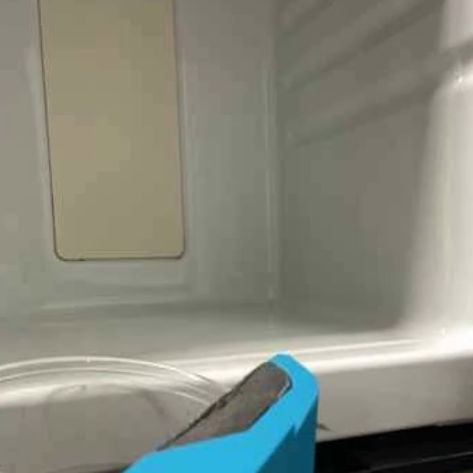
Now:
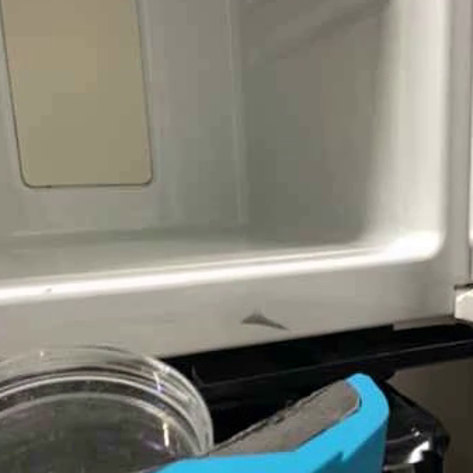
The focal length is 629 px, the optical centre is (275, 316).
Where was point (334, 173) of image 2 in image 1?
[373, 256]
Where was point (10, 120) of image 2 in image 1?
[47, 193]
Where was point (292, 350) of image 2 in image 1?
[334, 451]
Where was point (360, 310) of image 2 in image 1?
[406, 410]
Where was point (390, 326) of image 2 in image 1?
[436, 425]
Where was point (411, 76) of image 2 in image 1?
[460, 167]
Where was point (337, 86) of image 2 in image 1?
[378, 170]
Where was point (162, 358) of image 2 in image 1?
hidden
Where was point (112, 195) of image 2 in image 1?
[144, 268]
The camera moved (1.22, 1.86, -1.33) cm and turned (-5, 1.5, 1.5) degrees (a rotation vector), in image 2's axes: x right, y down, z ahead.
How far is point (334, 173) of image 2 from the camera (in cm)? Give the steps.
Same point in image 1: (373, 256)
Lens distortion: small
Without the rotation = (373, 256) rotated by (5, -1.5, -1.5) degrees = (355, 198)
Shift in y = 198 - 173 = 25 px
Pixels from centre = 198 - 316 = -118 px
Depth = (focal length * move down - pixels from centre * move ahead) / shift = (629 * 1.86 - (-118) * (-1.33)) / 25 = (1169.94 - 156.94) / 25 = 1013 / 25 = 40.5 cm
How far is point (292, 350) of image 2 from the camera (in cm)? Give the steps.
Same point in image 1: (334, 451)
Lens distortion: small
Without the rotation = (334, 451) rotated by (5, -1.5, -1.5) degrees = (319, 393)
Shift in y = 393 - 350 = 43 px
Pixels from centre = 393 - 316 = 77 px
Depth = (focal length * move down - pixels from centre * move ahead) / shift = (629 * 1.86 - 77 * (-1.33)) / 43 = (1169.94 - (-102.41)) / 43 = 1272.35 / 43 = 29.6 cm
